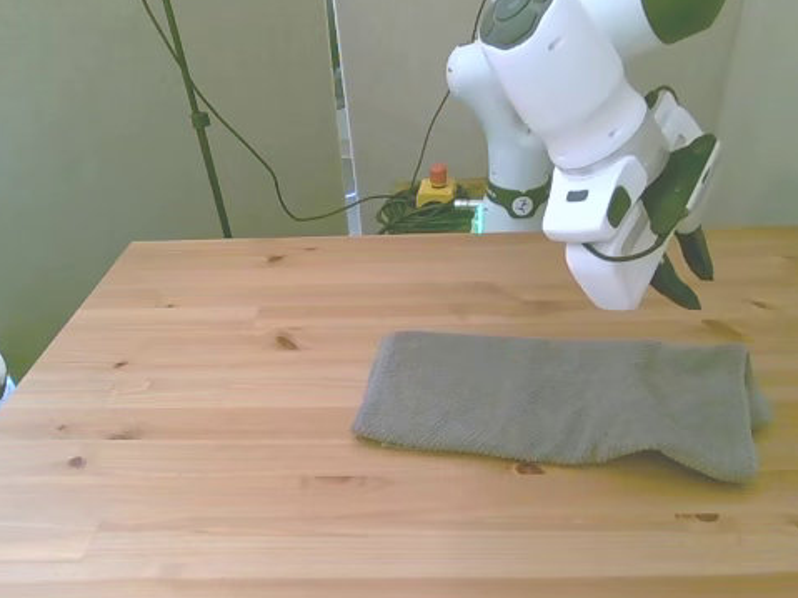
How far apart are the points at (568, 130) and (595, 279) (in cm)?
12.5
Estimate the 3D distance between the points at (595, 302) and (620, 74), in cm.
19.0
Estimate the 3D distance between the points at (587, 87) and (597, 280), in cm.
15.7
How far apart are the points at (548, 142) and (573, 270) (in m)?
0.11
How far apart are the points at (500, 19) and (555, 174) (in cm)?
14.3
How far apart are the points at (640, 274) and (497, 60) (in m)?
0.22
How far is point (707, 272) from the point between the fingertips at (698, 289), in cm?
1.8
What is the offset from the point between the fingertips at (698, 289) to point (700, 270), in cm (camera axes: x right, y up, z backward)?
0.2, 1.8, -0.2
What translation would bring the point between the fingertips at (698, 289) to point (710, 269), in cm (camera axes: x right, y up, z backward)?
0.8, 2.0, 0.9
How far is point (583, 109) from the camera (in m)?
0.49
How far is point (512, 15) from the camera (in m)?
0.47
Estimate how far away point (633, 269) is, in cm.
56.0
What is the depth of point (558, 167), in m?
0.55
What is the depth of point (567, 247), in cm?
55.6
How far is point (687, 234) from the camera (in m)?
0.62
